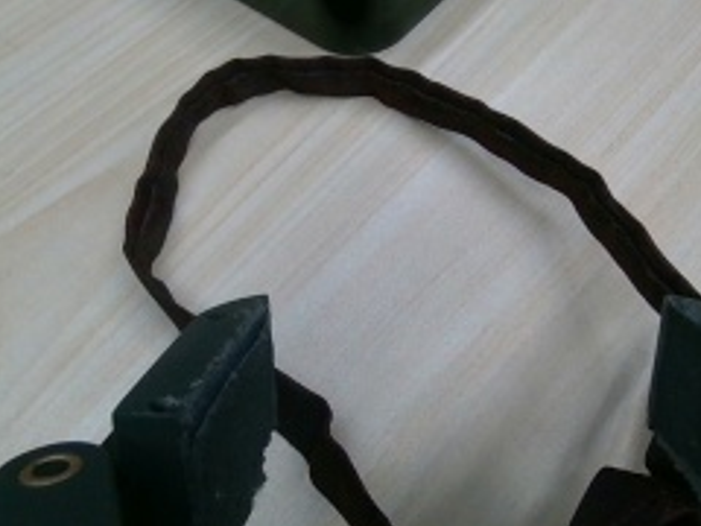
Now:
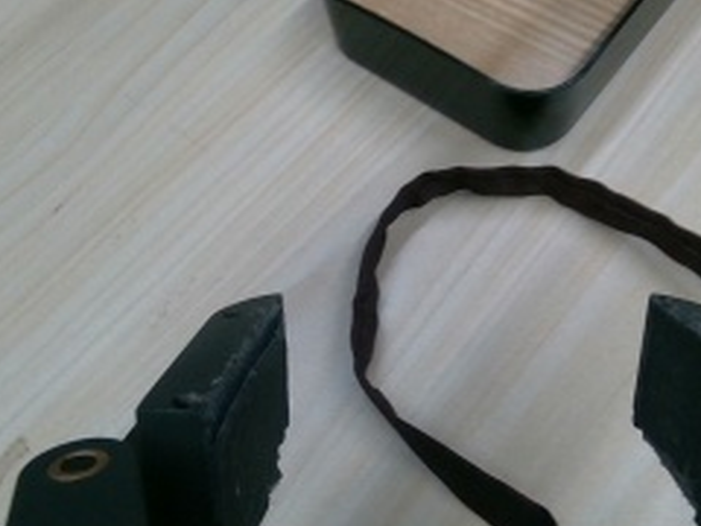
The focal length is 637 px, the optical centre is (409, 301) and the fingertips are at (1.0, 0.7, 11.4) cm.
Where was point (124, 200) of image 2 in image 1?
out of view
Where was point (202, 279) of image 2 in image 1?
out of view
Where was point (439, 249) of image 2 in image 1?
[251, 147]
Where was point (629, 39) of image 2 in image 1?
out of view
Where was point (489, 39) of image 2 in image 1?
out of view
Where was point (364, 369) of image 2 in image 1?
[151, 261]
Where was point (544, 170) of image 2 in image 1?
[361, 62]
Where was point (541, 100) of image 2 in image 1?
out of view
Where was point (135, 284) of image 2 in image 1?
out of view
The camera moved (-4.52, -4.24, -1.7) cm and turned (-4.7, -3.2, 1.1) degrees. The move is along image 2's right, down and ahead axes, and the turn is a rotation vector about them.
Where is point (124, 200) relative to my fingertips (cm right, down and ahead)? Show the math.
Match in image 1: out of view, so can't triangulate
Estimated depth ~ 21.2 cm
Right of the camera = (x - centre x) * depth / focal length = (124 - 409) * 21.2 / 637 = -9.5 cm
Down from the camera = (y - centre y) * depth / focal length = (200 - 301) * 21.2 / 637 = -3.4 cm
Offset = (right, down, depth) - fingertips = (-9.5, -3.4, 21.2) - (1.0, 0.7, 11.4) = (-10.5, -4.1, 9.8) cm
Would the fingertips close on that exact spot? no
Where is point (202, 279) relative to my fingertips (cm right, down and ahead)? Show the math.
Match in image 1: out of view, so can't triangulate
Estimated depth ~ 19.9 cm
Right of the camera = (x - centre x) * depth / focal length = (202 - 409) * 19.9 / 637 = -6.5 cm
Down from the camera = (y - centre y) * depth / focal length = (279 - 301) * 19.9 / 637 = -0.7 cm
Offset = (right, down, depth) - fingertips = (-6.5, -0.7, 19.9) - (1.0, 0.7, 11.4) = (-7.5, -1.4, 8.5) cm
Would the fingertips close on that exact spot? no
